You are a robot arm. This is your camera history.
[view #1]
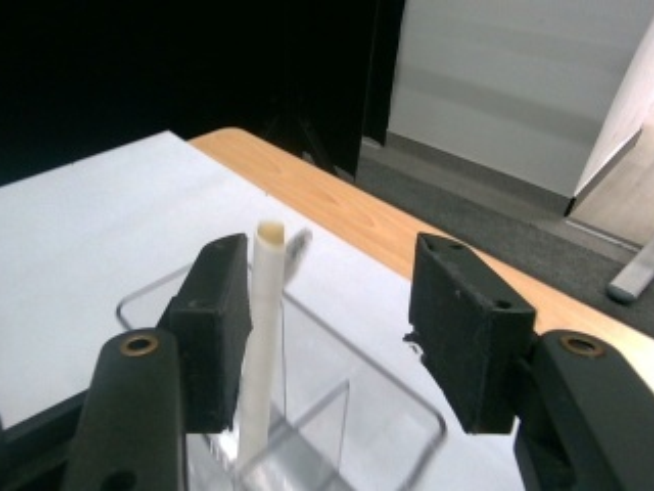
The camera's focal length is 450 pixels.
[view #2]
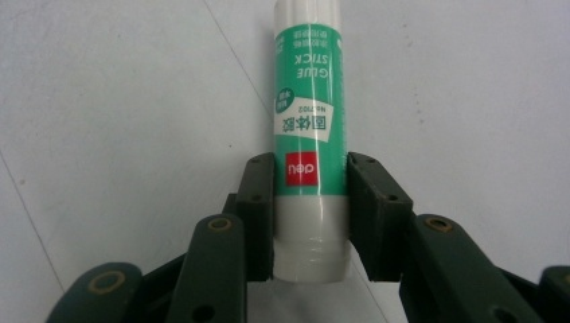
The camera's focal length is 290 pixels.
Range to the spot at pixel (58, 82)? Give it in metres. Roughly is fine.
0.1m.
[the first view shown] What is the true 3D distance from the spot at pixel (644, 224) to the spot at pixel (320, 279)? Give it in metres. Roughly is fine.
1.6m or so.
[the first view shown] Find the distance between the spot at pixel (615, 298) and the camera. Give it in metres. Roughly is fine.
About 1.2m from the camera.
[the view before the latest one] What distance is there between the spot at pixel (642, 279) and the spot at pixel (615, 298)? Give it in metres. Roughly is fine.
Somewhere around 0.1m.
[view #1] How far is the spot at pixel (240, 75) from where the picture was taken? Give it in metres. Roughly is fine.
The spot at pixel (240, 75) sits about 1.2m away.
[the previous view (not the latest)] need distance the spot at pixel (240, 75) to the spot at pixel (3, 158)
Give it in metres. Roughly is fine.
About 0.6m apart.
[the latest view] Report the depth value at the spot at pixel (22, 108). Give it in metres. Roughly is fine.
Close to 0.1m.
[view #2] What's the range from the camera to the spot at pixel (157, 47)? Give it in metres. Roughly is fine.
Its depth is about 0.1m.
